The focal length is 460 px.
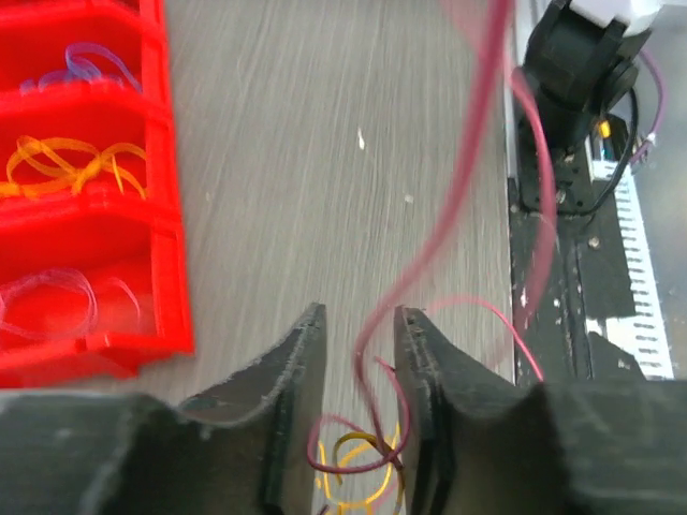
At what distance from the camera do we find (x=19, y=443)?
0.033 metres

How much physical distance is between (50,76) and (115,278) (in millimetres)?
250

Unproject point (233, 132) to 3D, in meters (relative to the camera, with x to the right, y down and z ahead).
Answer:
(-0.115, -0.132, 0.499)

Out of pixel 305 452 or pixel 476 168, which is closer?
pixel 305 452

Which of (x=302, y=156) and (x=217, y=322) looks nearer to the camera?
(x=217, y=322)

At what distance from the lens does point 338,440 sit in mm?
348

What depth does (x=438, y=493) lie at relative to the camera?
6.6 centimetres

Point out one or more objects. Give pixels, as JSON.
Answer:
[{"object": "yellow cables", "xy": [355, 436]}, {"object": "red cable", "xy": [463, 182]}]

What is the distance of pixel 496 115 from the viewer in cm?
49.8

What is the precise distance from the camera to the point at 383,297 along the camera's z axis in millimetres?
402

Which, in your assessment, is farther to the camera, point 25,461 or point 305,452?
point 305,452

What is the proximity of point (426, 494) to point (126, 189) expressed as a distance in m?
0.451

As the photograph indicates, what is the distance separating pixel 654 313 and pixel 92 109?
0.521 m

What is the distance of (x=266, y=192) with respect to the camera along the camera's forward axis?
1.509ft

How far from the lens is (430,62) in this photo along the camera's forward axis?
54.1 cm

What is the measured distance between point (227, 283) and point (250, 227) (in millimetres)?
59

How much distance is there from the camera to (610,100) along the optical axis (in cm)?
37.1

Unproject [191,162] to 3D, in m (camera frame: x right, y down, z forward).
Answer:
(-0.153, -0.096, 0.480)
